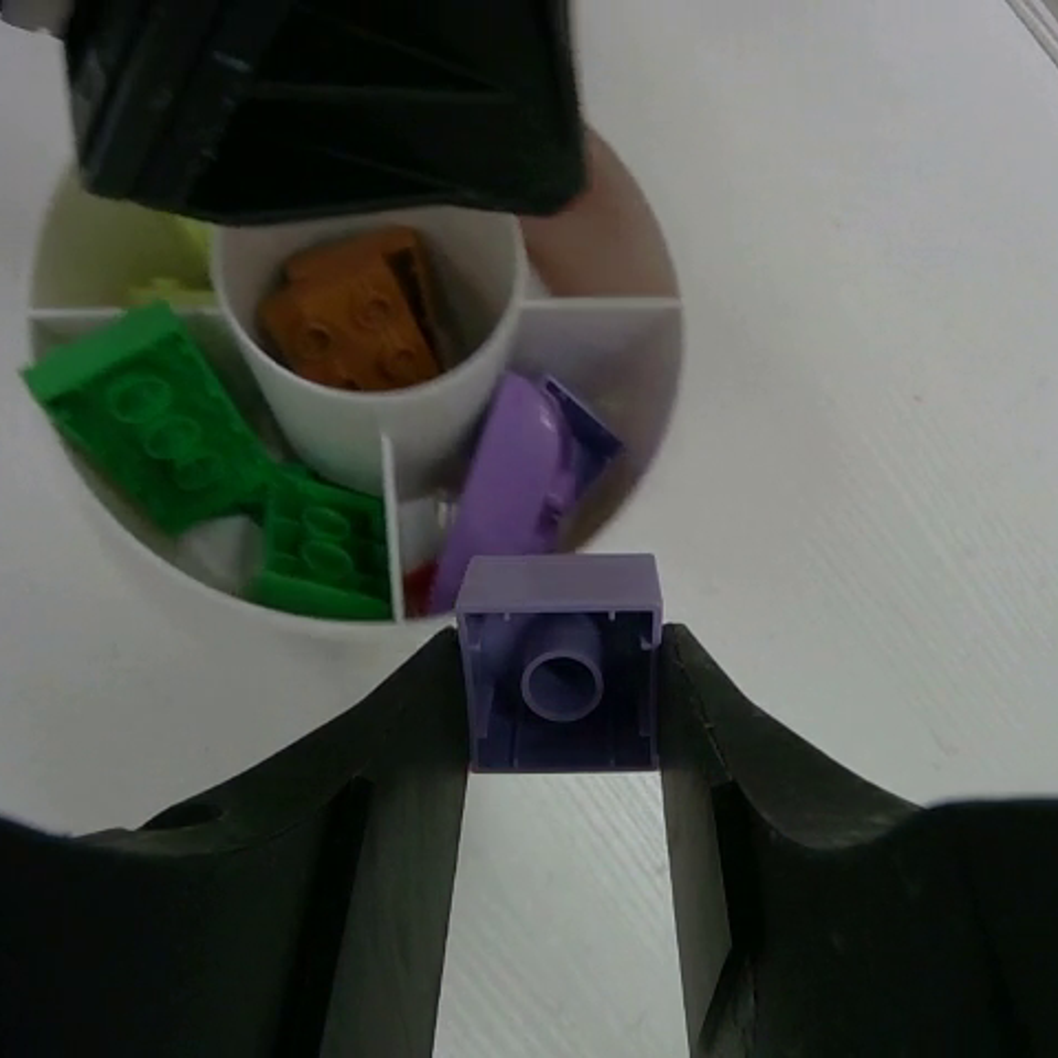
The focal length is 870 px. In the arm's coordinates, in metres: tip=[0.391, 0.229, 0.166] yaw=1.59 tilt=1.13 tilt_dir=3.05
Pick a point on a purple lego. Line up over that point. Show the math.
Purple lego: at (560, 629)
Where the gripper would land: (567, 647)
Error right in the image ≈ -0.005 m
Error up in the image ≈ 0.000 m
Image right, in the arm's axes = (cos(yaw), sin(yaw)) = (cos(1.59), sin(1.59)) = (-0.019, 1.000)
Image up, in the arm's axes = (-sin(yaw), cos(yaw)) = (-1.000, -0.019)
Move = error right · image right + error up · image up = -0.005 · (-0.019, 1.000) + 0.000 · (-1.000, -0.019) = (0.000, -0.005) m
New position = tip + move = (0.391, 0.229) + (0.000, -0.005) = (0.391, 0.224) m
Distance to move = √(0.000² + (-0.005)²) = 0.005 m
Lined up before moving (within 0.02 m)? 0.005 < 0.02, so yes
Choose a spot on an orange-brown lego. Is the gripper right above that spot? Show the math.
Orange-brown lego: at (344, 331)
Where the gripper would land: (567, 647)
Error right in the image ≈ -0.045 m
Error up in the image ≈ 0.082 m
Image right, in the arm's axes = (cos(yaw), sin(yaw)) = (cos(1.59), sin(1.59)) = (-0.019, 1.000)
Image up, in the arm's axes = (-sin(yaw), cos(yaw)) = (-1.000, -0.019)
Move = error right · image right + error up · image up = -0.045 · (-0.019, 1.000) + 0.082 · (-1.000, -0.019) = (-0.081, -0.047) m
New position = tip + move = (0.391, 0.229) + (-0.081, -0.047) = (0.310, 0.182) m
Distance to move = √((-0.081)² + (-0.047)²) = 0.094 m
Lined up (within 0.02 m)? 0.094 ≥ 0.02, so no
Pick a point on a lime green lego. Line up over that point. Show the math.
Lime green lego: at (131, 391)
Where the gripper would land: (567, 647)
Error right in the image ≈ -0.087 m
Error up in the image ≈ 0.057 m
Image right, in the arm's axes = (cos(yaw), sin(yaw)) = (cos(1.59), sin(1.59)) = (-0.019, 1.000)
Image up, in the arm's axes = (-sin(yaw), cos(yaw)) = (-1.000, -0.019)
Move = error right · image right + error up · image up = -0.087 · (-0.019, 1.000) + 0.057 · (-1.000, -0.019) = (-0.055, -0.088) m
New position = tip + move = (0.391, 0.229) + (-0.055, -0.088) = (0.336, 0.141) m
Distance to move = √((-0.055)² + (-0.088)²) = 0.104 m
Lined up before moving (within 0.02 m)? 0.104 ≥ 0.02, so no
